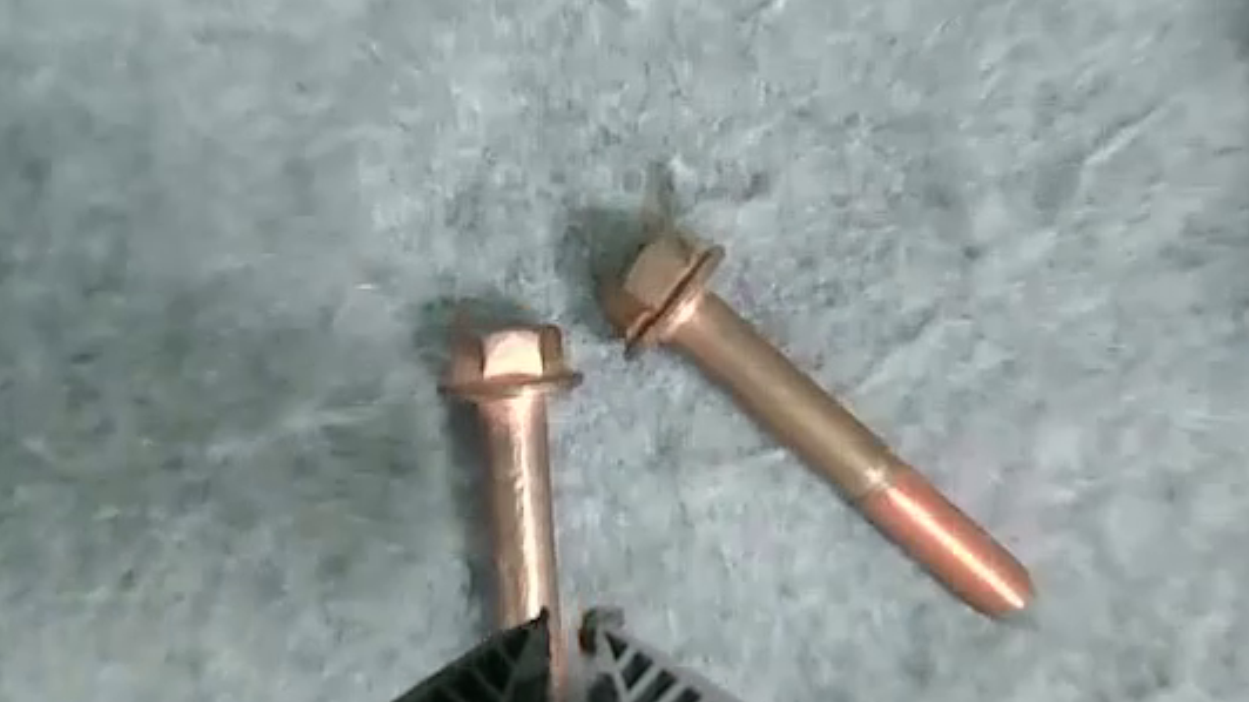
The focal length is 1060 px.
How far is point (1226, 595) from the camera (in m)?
0.159
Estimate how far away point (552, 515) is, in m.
0.162
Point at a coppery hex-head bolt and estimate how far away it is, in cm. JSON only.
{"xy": [503, 372], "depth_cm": 15.0}
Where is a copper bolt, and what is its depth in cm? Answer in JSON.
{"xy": [665, 304], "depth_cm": 14.6}
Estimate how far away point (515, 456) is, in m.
0.157
